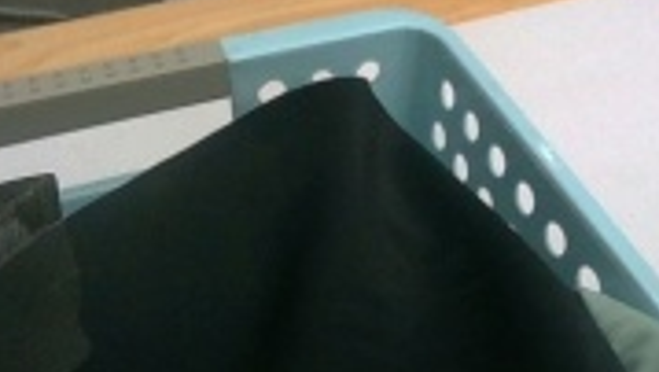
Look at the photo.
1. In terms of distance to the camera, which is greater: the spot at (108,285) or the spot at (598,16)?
The spot at (598,16).
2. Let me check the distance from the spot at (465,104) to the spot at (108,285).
110 millimetres.
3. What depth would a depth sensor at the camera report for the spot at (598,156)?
315 millimetres.
